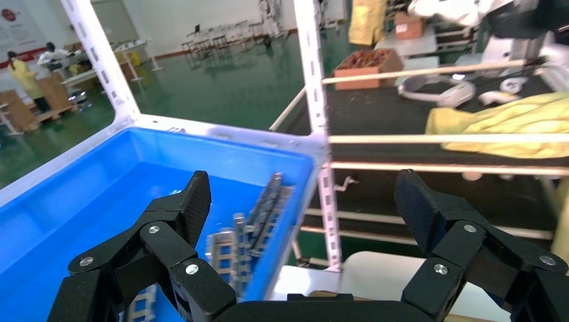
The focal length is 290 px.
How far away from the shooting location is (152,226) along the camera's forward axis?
0.107 m

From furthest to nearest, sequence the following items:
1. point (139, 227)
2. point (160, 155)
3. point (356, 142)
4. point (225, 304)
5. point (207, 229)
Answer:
1. point (356, 142)
2. point (160, 155)
3. point (207, 229)
4. point (139, 227)
5. point (225, 304)

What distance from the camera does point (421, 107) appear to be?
51.42 inches

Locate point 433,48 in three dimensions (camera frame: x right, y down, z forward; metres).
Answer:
(1.650, -1.289, 3.220)

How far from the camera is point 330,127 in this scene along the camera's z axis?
1338 mm

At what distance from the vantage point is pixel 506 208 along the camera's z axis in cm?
120.6

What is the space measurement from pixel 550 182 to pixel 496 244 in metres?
1.470

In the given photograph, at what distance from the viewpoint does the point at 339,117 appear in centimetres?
141.4

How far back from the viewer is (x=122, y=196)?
483 millimetres

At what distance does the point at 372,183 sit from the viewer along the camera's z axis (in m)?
1.512

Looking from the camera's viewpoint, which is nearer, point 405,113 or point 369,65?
point 405,113

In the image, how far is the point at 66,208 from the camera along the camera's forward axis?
438 millimetres

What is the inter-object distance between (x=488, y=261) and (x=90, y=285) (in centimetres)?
12.5

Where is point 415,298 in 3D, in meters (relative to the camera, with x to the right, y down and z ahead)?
(0.034, 0.035, 0.075)

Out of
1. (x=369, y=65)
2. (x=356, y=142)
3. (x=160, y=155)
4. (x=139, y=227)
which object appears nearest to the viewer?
(x=139, y=227)

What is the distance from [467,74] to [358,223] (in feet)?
3.037

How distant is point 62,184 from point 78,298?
453 millimetres

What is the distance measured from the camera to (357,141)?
109.0cm

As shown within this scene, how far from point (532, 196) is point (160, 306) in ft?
4.980

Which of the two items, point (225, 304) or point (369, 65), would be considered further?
point (369, 65)

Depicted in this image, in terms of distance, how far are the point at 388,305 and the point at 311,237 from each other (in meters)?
1.536

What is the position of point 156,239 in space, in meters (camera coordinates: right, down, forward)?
(-0.044, 0.026, 0.100)

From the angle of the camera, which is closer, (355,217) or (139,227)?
(139,227)
